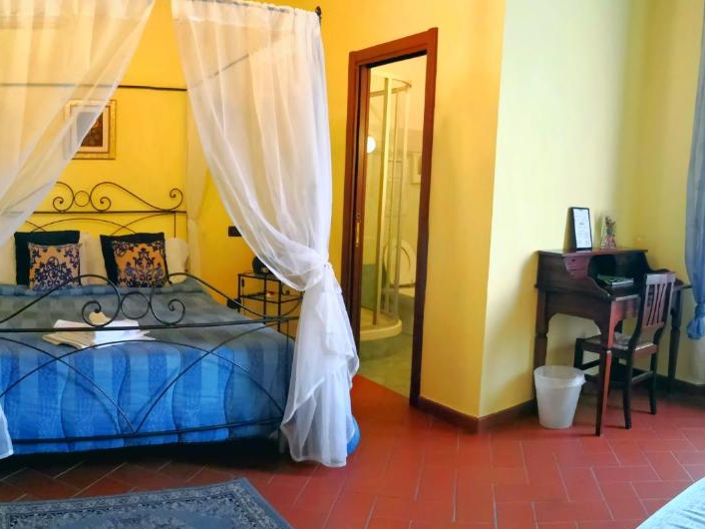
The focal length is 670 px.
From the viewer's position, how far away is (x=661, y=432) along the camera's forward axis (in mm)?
3656

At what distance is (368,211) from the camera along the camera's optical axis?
5326 millimetres

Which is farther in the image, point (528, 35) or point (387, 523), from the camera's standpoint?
point (528, 35)

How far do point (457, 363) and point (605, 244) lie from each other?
4.17ft

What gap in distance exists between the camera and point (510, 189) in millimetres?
3516

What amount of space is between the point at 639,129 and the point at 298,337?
277 cm

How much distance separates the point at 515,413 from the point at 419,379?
546mm

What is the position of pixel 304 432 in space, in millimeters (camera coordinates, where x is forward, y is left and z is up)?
(2960, 215, -746)

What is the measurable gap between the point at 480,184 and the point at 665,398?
1.90 m

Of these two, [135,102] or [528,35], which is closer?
[528,35]

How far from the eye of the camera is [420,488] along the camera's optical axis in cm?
285

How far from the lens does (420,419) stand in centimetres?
369

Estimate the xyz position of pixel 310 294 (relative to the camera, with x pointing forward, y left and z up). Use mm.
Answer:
(2932, 187, -134)

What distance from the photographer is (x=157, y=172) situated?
4.96 m

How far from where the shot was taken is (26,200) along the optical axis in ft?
8.29

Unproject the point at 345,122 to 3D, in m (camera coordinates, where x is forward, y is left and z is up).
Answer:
(4.40, 0.05, 0.94)

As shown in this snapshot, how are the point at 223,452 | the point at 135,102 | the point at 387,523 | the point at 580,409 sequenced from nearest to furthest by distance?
the point at 387,523, the point at 223,452, the point at 580,409, the point at 135,102

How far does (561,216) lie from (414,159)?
6.75ft

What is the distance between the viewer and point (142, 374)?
9.16ft

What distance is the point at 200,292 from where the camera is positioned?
14.0 ft

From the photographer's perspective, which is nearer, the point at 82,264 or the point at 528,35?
the point at 528,35

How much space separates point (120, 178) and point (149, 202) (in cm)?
28

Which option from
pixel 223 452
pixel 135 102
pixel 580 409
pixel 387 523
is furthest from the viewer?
pixel 135 102
